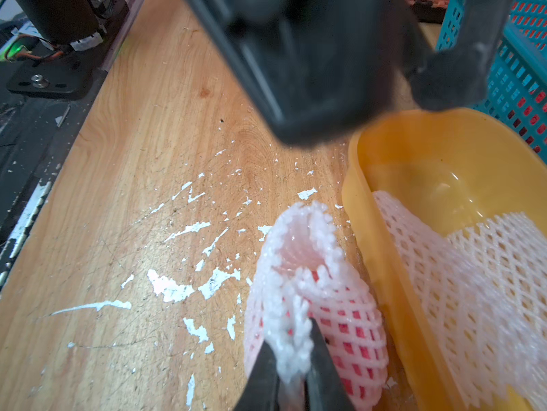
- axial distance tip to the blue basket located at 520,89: 0.173 metres
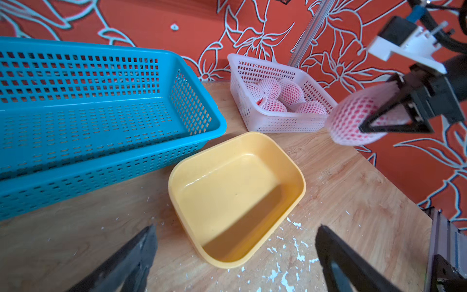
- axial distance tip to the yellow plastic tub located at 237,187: 0.200 metres
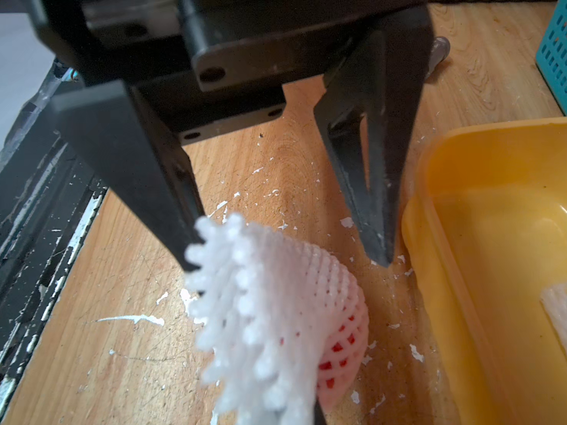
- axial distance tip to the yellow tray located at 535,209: 0.140 metres
